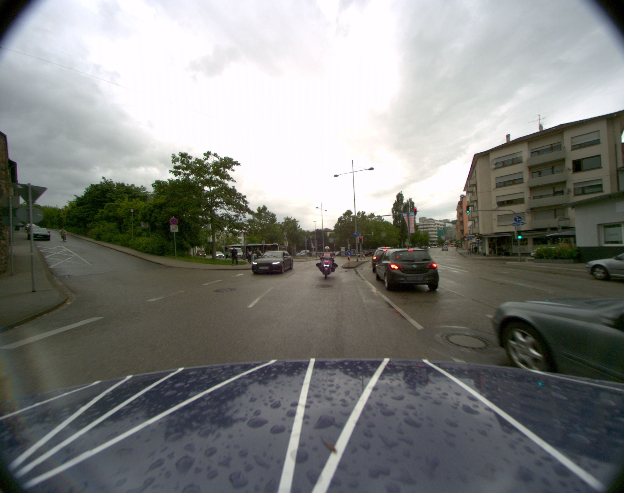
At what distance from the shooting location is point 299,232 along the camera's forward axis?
4829cm

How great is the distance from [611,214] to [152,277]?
27.1m

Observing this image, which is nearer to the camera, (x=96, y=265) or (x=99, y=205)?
(x=96, y=265)

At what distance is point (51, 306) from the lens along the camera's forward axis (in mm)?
6256

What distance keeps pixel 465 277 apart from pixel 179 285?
45.3 ft

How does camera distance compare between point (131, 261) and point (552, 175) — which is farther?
point (552, 175)

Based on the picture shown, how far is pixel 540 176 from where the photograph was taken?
32.6 metres

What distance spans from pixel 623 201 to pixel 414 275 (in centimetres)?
1552

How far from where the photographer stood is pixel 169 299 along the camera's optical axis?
7.39m

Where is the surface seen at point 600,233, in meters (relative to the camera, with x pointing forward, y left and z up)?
(13.95, -18.26, 0.96)

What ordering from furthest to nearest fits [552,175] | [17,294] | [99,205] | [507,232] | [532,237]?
[99,205] → [507,232] → [532,237] → [552,175] → [17,294]

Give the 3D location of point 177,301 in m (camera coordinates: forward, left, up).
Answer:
(7.03, 4.35, -1.68)

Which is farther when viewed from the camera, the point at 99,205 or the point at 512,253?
the point at 99,205

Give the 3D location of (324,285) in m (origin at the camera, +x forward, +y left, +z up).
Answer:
(9.89, -0.50, -1.66)

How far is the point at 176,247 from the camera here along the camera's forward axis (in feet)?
77.8

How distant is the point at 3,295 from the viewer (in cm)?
782

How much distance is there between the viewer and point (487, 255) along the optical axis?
34.6m

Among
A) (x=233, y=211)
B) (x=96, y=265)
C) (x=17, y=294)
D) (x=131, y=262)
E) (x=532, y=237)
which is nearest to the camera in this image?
(x=17, y=294)

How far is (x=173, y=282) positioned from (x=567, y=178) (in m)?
43.8

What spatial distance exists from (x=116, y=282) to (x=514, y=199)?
44740 millimetres

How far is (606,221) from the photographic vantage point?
13.3 meters

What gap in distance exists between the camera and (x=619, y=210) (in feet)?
41.3

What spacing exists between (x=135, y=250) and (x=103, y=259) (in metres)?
7.87
